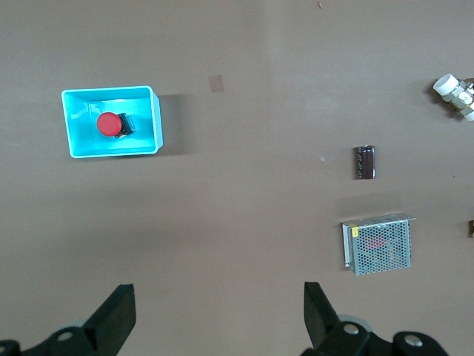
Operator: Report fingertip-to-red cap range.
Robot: 386 millimetres
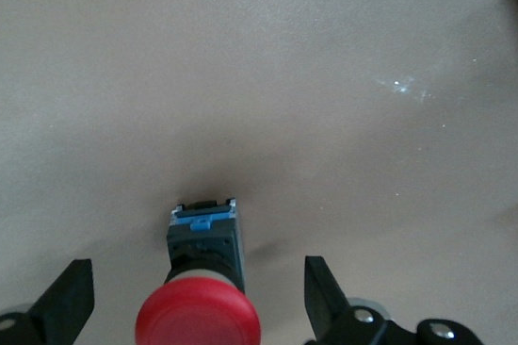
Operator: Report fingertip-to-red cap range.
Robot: 58 millimetres
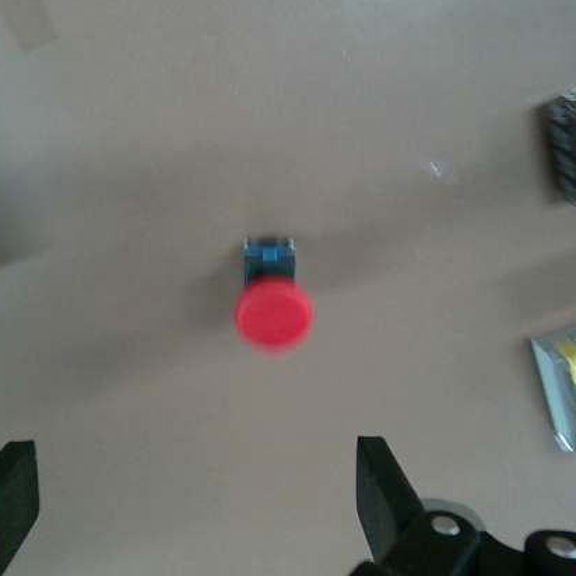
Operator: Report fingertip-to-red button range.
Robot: 114 millimetres
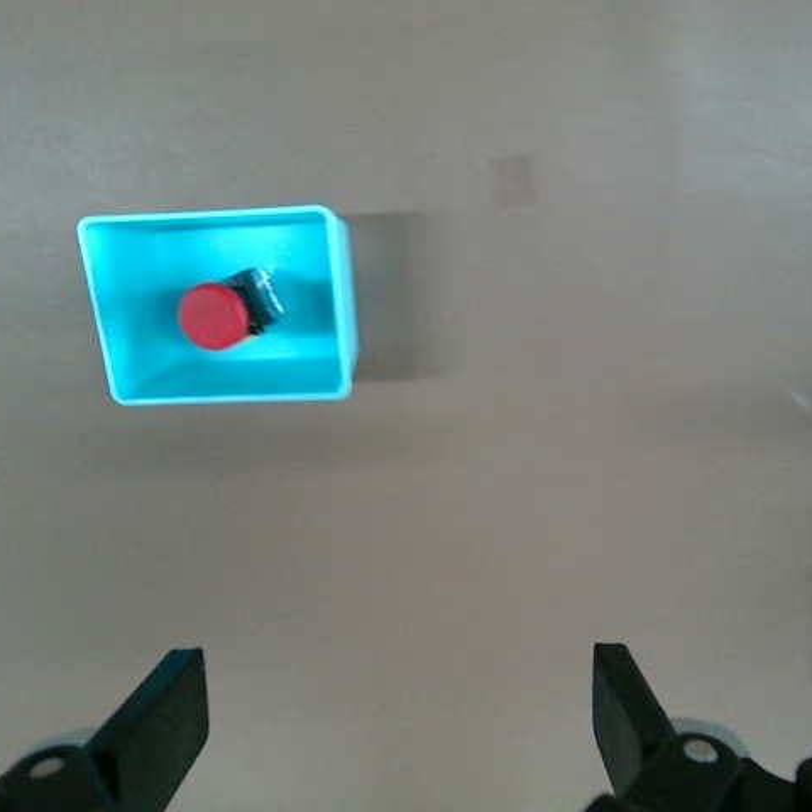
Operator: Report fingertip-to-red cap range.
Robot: 263 millimetres
